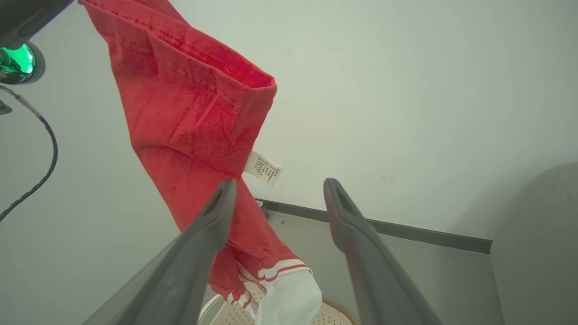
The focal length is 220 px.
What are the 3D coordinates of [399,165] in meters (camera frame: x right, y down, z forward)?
(0.276, -0.034, 0.547)

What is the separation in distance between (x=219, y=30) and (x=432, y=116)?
580 millimetres

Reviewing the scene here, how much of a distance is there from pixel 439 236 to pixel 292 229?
0.462 m

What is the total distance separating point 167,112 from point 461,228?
0.682m

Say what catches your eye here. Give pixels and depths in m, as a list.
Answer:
- garment [193,112]: 0.155 m

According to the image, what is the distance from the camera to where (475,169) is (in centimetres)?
46.5

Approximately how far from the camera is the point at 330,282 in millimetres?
610

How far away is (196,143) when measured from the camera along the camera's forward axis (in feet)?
0.524

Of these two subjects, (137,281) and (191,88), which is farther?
(137,281)

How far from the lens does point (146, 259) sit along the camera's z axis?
0.690m

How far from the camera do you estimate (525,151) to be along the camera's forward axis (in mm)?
401

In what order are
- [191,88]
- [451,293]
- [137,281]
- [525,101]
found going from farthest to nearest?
[137,281] > [451,293] > [525,101] > [191,88]

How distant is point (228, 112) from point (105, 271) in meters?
0.718

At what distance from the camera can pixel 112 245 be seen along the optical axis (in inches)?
23.93

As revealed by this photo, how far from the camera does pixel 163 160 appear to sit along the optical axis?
16.5 cm

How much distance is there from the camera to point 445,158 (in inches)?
19.11

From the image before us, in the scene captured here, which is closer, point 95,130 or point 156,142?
point 156,142

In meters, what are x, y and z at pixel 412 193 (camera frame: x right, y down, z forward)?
(0.320, 0.037, 0.570)
